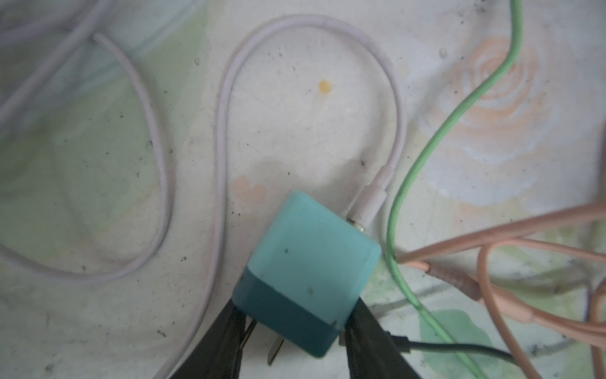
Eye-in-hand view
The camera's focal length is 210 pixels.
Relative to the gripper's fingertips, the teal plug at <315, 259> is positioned 8 mm right, 32 mm up and 6 mm back.
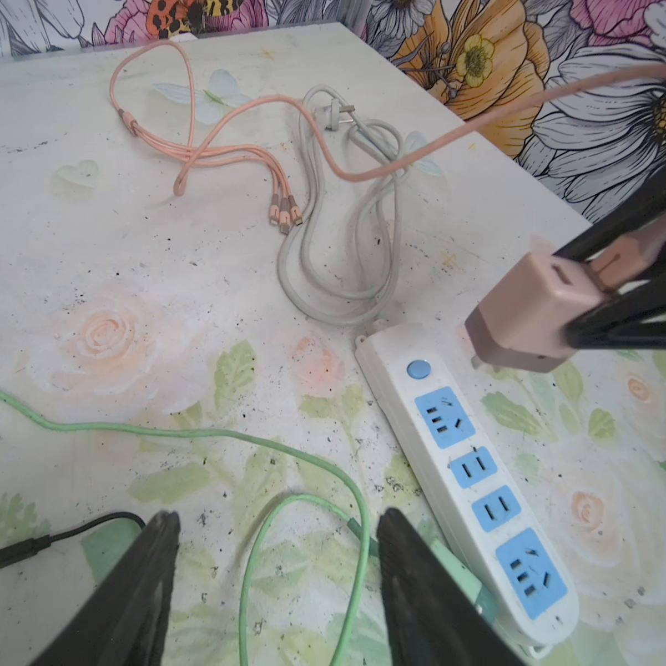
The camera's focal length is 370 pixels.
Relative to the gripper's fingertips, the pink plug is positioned 104 mm right, 22 mm up and 77 mm forward.
